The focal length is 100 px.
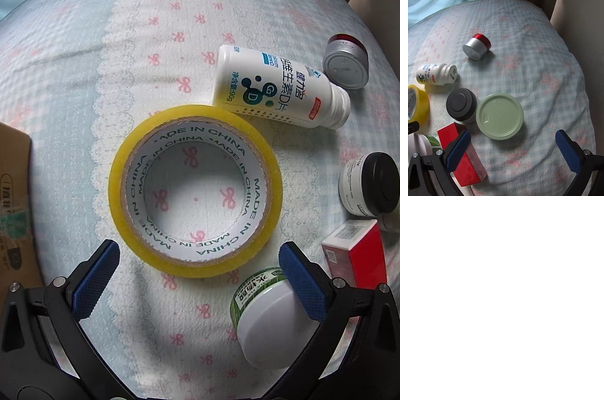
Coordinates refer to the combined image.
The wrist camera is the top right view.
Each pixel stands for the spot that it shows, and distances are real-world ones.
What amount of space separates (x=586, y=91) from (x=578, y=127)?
10.28 inches

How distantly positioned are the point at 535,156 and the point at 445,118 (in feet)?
0.626

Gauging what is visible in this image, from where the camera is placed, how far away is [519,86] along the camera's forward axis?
0.635 ft

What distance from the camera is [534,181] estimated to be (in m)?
0.135

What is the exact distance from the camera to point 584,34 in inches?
10.71

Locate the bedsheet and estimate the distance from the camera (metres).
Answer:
(528, 64), 0.208 metres

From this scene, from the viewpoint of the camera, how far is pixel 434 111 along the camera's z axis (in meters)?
0.182

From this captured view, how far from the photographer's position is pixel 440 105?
0.610 feet

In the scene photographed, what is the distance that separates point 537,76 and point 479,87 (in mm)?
120

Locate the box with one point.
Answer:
[466, 155]

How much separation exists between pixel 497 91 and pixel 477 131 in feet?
0.281

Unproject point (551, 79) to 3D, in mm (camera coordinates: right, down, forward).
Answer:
(97, -39, 196)

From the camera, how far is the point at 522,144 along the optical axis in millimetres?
161

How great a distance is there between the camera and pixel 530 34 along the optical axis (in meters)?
0.243

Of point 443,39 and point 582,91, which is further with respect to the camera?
point 443,39

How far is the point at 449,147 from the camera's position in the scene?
7.3cm

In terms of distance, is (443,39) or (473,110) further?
(443,39)

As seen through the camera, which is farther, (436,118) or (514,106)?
(436,118)

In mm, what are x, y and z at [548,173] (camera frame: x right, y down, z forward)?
(81, 147, 140)
